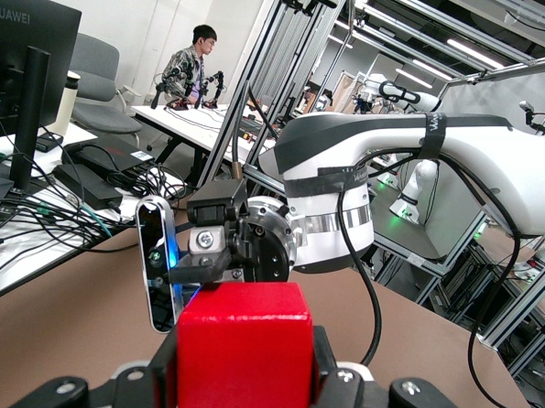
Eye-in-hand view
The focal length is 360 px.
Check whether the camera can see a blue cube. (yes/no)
no
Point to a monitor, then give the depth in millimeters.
20,50, 800 millimeters
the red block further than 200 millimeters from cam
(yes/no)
no
